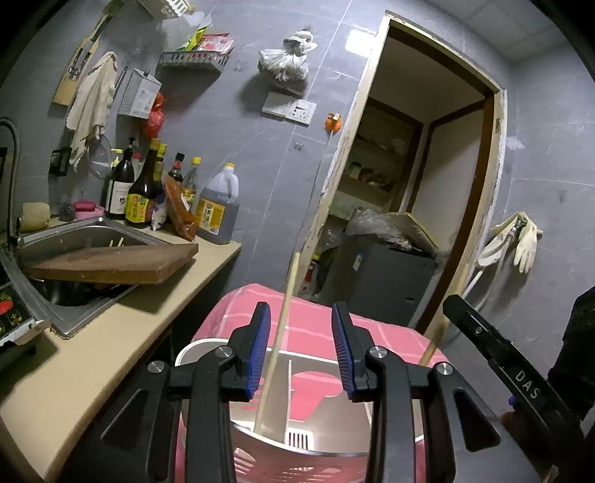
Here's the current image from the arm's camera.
Input: Compare the depth of the spot at pixel (x=433, y=119) and the white holder @ (x=335, y=424). Which is farther? Answer in a sentence.
Output: Of the spot at pixel (x=433, y=119) and the white holder @ (x=335, y=424), the camera is farther from the spot at pixel (x=433, y=119).
Input: I'm wondering how far the spot at pixel (x=144, y=313) is from the white holder @ (x=335, y=424). Report lengths in inches. Answer in a sentence.
Output: The spot at pixel (x=144, y=313) lies at a distance from the white holder @ (x=335, y=424) of about 11.6 inches.
Input: Could you figure out which of the spot at pixel (x=109, y=271) and the spot at pixel (x=372, y=168) is farther away? Answer in a sentence.
Output: Depth comparison of the spot at pixel (x=109, y=271) and the spot at pixel (x=372, y=168): the farther is the spot at pixel (x=372, y=168).
